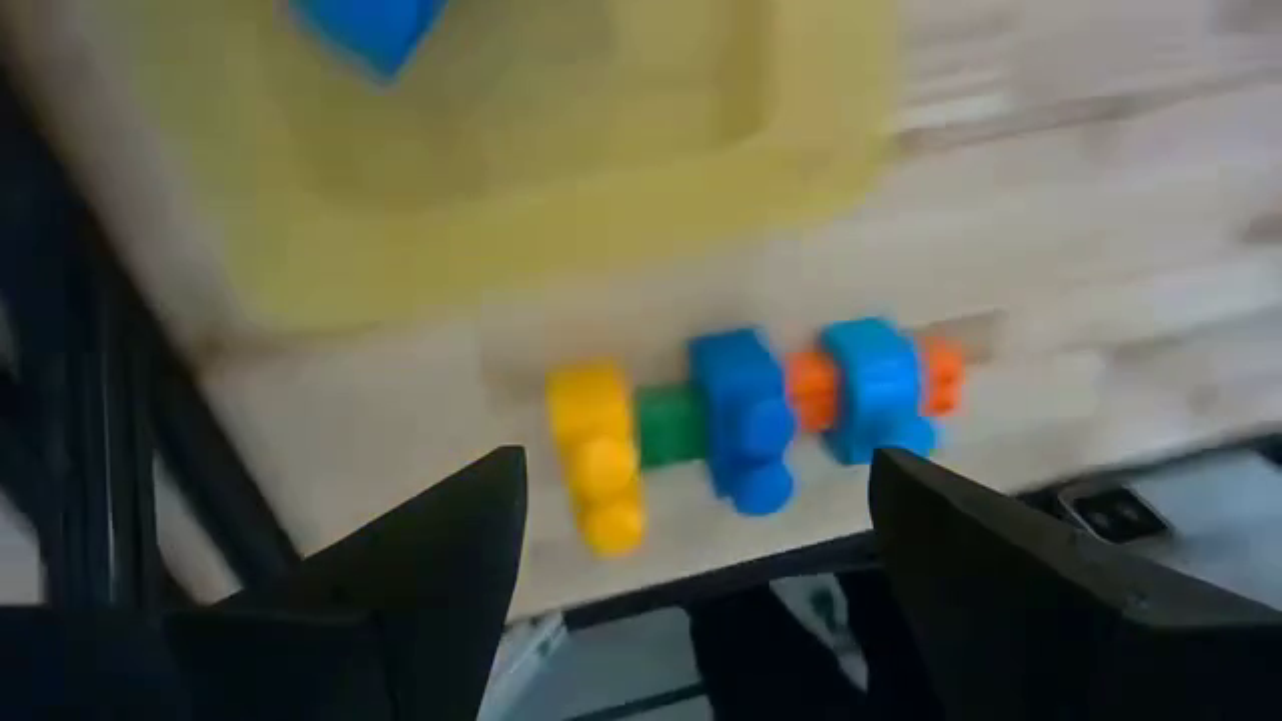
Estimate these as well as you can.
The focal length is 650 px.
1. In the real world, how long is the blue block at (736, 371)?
78 millimeters.
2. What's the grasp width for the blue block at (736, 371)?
33 millimeters.
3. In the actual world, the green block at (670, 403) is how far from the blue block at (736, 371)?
40 millimeters.
